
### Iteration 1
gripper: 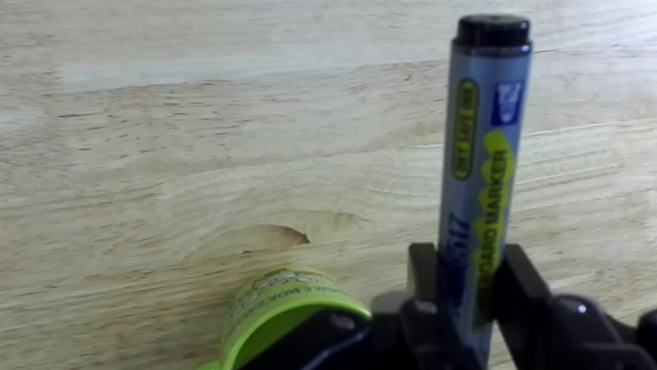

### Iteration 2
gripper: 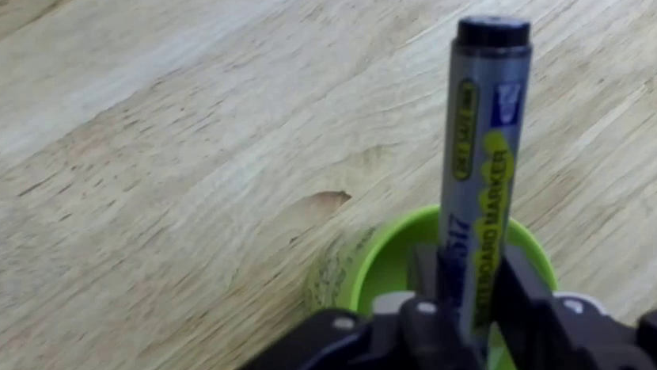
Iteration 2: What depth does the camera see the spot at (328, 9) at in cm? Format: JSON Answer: {"value_cm": 31.3}
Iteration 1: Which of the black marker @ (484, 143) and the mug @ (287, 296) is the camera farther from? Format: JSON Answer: {"value": "mug"}
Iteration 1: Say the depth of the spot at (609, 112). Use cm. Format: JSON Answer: {"value_cm": 38.7}
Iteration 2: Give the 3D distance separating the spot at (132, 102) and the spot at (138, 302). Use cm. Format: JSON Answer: {"value_cm": 9.5}
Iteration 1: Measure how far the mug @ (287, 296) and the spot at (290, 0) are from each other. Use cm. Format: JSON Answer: {"value_cm": 17.8}
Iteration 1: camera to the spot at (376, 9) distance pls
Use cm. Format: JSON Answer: {"value_cm": 35.7}
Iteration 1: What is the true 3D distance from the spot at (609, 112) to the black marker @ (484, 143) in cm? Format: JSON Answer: {"value_cm": 29.9}
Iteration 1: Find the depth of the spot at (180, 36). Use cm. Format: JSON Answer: {"value_cm": 33.8}
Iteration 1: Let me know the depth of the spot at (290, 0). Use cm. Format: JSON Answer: {"value_cm": 34.8}
